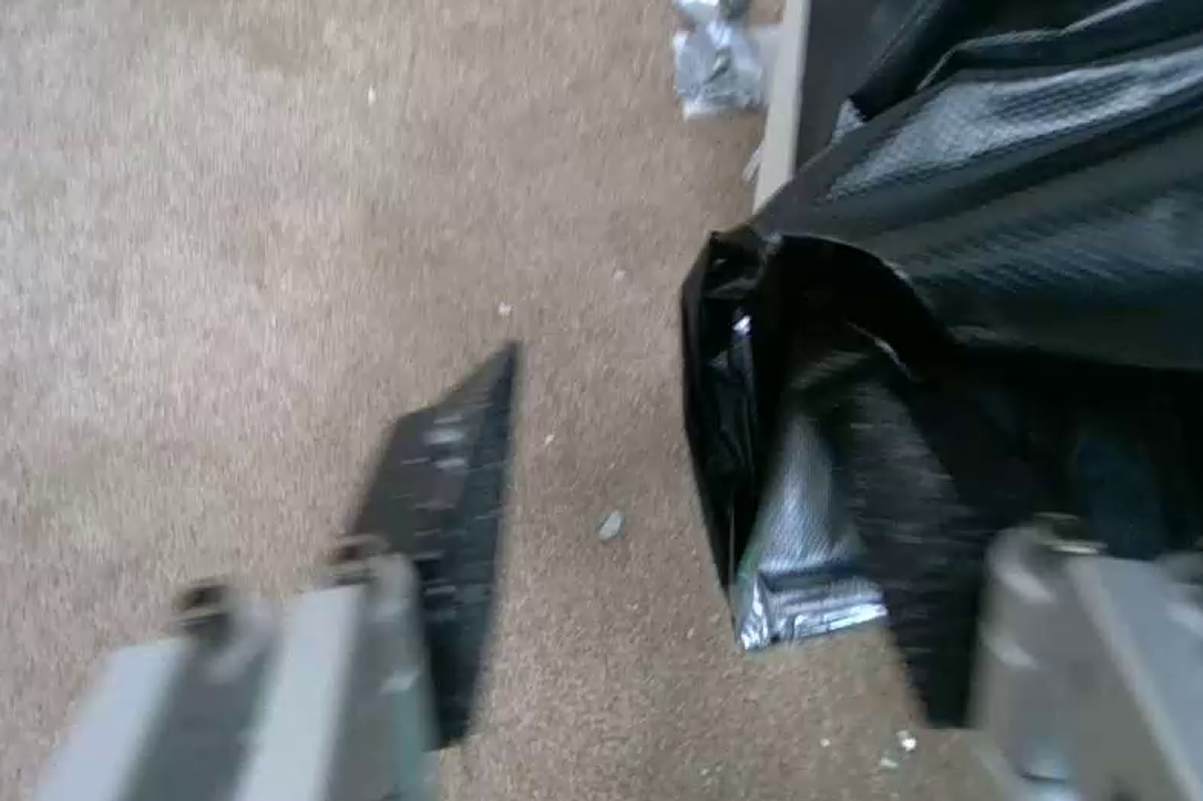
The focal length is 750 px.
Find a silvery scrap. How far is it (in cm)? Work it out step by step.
Pixel: (711, 34)
Edge pixels: (673, 38), (749, 30)
Size in pixels = √((749 − 673)² + (38 − 30)²) = 76 px
Actual size ≈ 5.2 cm
Distance = focal length × actual size / size in pixels = 750 × 5.2 / 76 = 51.3 cm
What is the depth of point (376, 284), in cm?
43.8
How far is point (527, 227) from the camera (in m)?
0.453
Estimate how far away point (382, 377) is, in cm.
42.1
